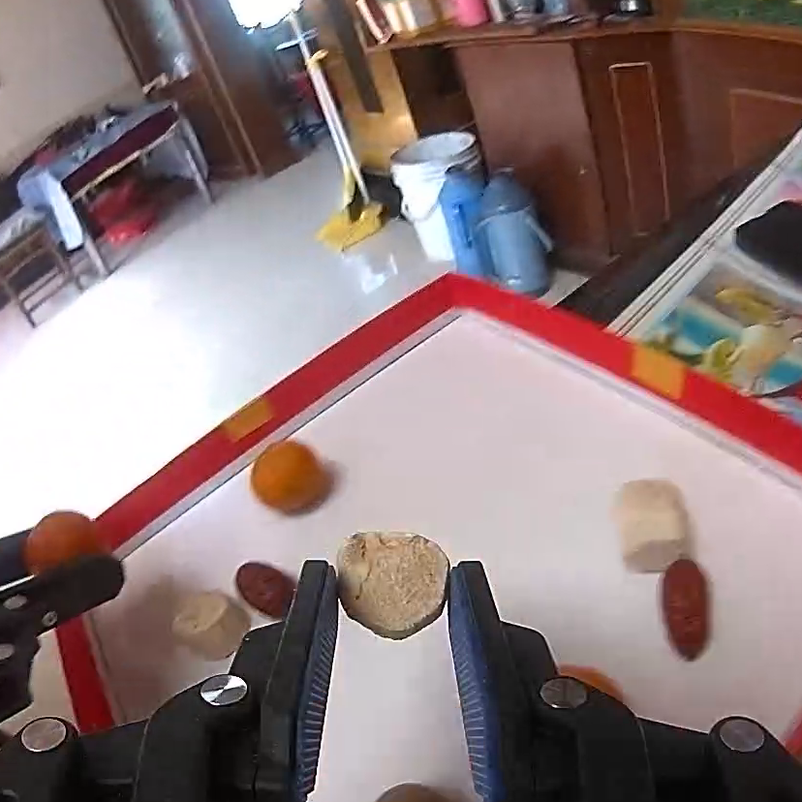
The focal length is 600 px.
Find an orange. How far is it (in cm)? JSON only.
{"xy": [291, 479], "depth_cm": 24.7}
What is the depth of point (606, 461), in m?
0.227
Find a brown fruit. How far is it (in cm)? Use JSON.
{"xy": [683, 593], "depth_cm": 16.4}
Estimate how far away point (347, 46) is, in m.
1.875
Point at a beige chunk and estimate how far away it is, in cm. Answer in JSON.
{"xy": [392, 580], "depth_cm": 12.0}
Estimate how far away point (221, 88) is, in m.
3.128
